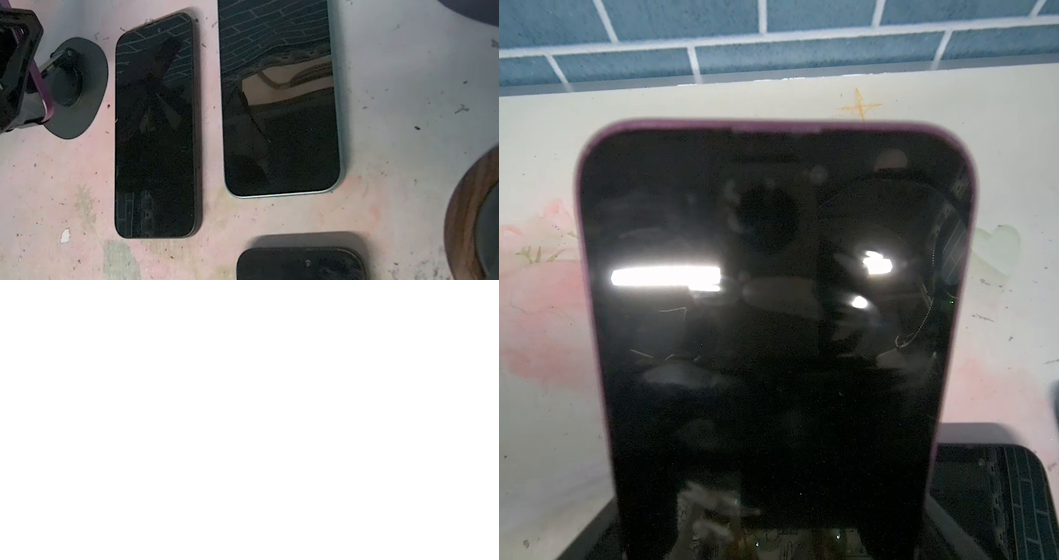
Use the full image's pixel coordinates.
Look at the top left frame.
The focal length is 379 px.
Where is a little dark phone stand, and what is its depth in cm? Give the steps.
Pixel: (80, 90)
Opposite edges: (75, 37), (75, 138)
Size in pixels = 138 - 37 = 101 px
Actual size ≈ 8.5 cm
Depth = focal length · actual size / size in pixels = 379 · 8.5 / 101 = 31.9 cm
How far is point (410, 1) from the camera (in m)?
0.203
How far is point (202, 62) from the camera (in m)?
0.268
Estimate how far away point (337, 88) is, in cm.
21.4
